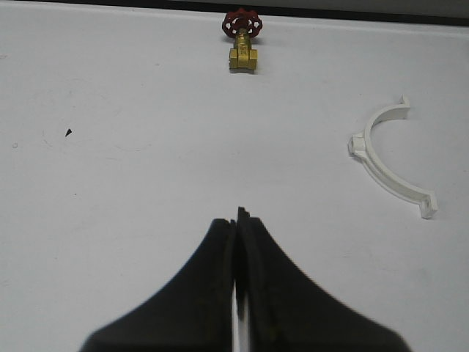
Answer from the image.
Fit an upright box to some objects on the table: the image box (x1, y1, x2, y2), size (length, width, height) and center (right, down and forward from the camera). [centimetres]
1. white curved plastic part: [348, 96, 437, 219]; [14.4, 7.5, 1.6]; [16.1, -2.7, 38.9] cm

